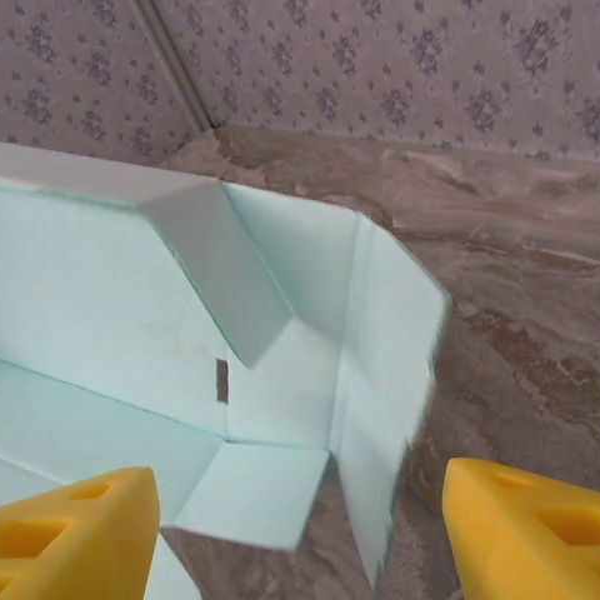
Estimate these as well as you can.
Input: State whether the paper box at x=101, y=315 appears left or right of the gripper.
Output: left
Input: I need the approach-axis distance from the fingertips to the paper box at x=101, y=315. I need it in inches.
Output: 3.8 in
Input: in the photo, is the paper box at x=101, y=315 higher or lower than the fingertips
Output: higher
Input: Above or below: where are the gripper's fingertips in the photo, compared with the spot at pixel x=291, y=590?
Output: above
